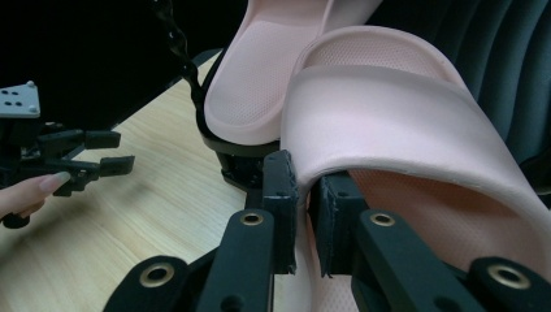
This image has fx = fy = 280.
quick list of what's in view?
pink slippers, black rack, wooden table, grippers, fingers, dark ribbed surface
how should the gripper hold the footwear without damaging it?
Pinch the edge gently, since it looks like soft foam that could dent or tear.
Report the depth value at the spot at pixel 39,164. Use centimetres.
about 28.3cm
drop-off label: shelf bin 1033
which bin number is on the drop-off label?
The label says shelf bin 1033.
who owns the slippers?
Can't tell from the photo, nothing in it shows who they belong to.
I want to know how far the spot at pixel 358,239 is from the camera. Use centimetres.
about 7.5cm
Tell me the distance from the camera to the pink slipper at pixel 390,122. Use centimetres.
about 11.2cm
